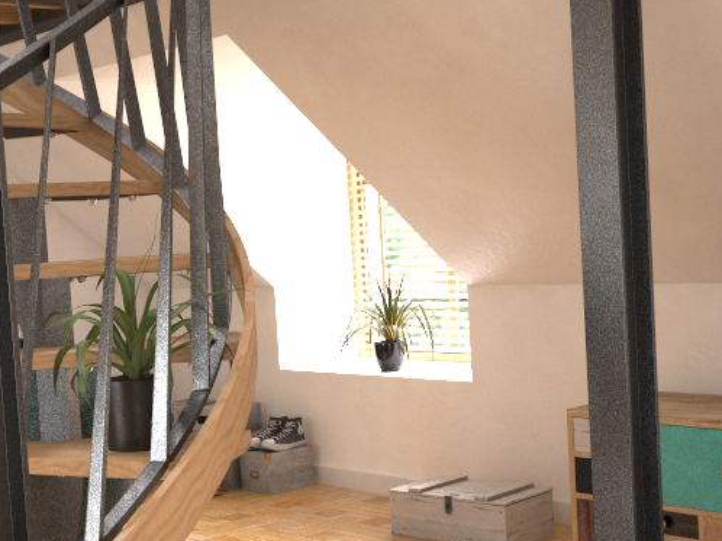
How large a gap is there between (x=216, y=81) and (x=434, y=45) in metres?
2.33

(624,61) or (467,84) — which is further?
(467,84)

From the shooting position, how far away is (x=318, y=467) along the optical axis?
7.02 meters

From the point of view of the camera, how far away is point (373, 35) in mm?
4766

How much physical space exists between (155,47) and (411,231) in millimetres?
3602

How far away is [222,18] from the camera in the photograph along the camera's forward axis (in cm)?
511

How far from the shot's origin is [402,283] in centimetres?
688

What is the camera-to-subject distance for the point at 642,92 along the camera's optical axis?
3.50m

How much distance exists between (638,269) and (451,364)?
3.46 m

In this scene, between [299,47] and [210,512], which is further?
[210,512]

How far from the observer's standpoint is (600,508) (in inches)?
139

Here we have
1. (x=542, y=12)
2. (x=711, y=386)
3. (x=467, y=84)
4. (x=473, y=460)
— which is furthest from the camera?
(x=473, y=460)

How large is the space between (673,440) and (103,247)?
4.27m

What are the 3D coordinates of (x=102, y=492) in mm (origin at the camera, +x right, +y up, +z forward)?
(-539, -462, 2646)

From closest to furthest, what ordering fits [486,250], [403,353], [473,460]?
[486,250], [473,460], [403,353]

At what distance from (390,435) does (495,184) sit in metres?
1.83

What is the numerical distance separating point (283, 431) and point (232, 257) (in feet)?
11.3

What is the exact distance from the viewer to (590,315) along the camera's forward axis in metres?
3.52

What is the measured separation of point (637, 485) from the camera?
3.56m

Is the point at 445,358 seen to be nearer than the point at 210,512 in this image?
No

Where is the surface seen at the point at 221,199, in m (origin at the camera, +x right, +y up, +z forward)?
(-0.36, 0.18, 3.28)

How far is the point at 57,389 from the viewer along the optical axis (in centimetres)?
326

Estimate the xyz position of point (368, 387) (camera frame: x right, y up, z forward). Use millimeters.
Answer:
(41, -615, 6699)
